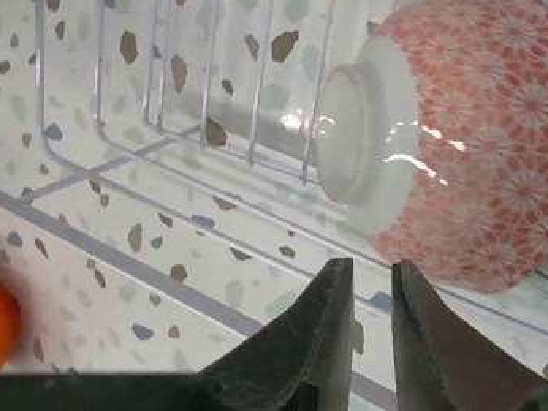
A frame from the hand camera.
The surface at (396,174) vs the surface at (89,297): is the first one nearer the camera?
A. No
B. Yes
-> B
The surface at (509,173) vs the surface at (21,143): is the first one nearer the camera?
A. Yes
B. No
-> A
The surface at (8,225) vs the surface at (475,165): is the first one nearer the camera?
A. No
B. Yes
-> A
The surface at (507,364) — depth?
A. 146 millimeters
B. 82 millimeters
C. 46 millimeters
-> B
